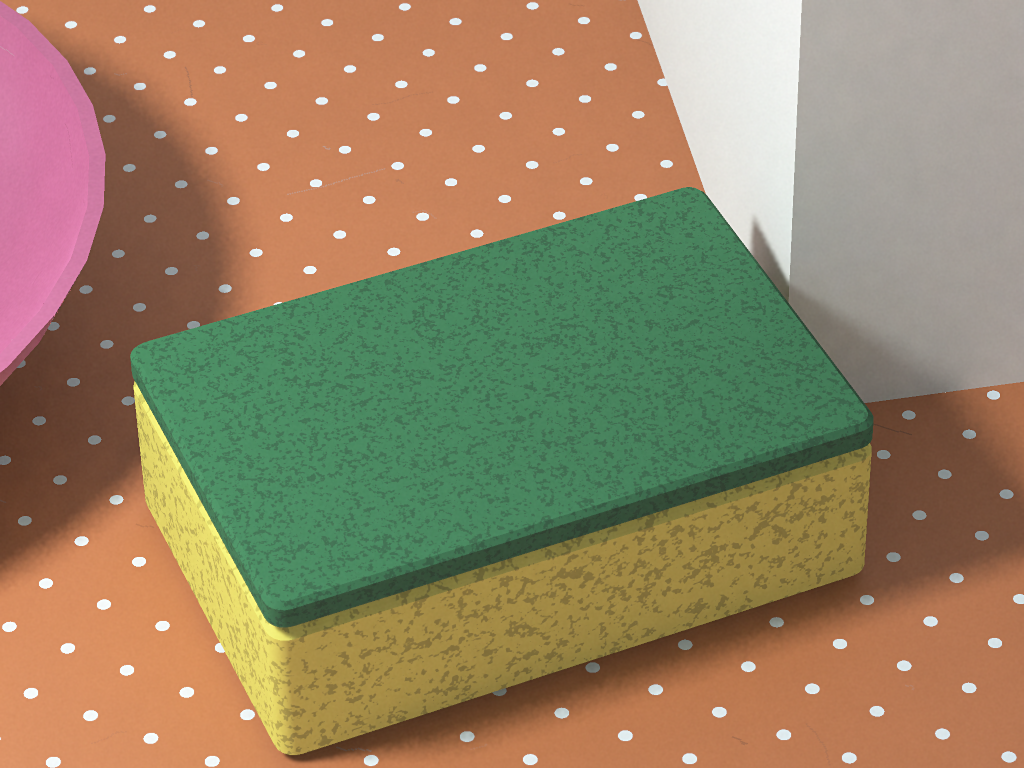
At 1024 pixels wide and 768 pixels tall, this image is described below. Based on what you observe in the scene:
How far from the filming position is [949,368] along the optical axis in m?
0.715

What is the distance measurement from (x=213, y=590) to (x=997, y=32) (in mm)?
165

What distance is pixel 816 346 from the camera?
2.206ft

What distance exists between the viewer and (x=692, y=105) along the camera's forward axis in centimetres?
76.6

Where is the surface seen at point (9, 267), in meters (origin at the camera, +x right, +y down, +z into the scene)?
(-0.094, -0.022, 0.725)

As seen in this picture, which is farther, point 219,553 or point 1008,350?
point 1008,350

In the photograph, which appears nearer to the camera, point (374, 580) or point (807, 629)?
point (374, 580)

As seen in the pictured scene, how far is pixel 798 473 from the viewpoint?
2.161ft

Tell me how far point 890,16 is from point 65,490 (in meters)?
0.173

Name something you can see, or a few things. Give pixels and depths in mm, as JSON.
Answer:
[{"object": "sponge", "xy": [499, 465], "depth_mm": 651}]

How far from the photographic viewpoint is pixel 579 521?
25.29 inches

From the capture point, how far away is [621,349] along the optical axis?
672 mm

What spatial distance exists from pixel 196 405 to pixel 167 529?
3.2 cm

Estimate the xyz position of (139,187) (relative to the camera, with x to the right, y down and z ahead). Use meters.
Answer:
(-0.074, -0.039, 0.768)

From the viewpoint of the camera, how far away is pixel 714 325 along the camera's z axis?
0.677 m

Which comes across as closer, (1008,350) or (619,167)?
(1008,350)

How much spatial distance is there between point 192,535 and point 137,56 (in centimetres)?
16.5

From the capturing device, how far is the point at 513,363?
67.0 centimetres
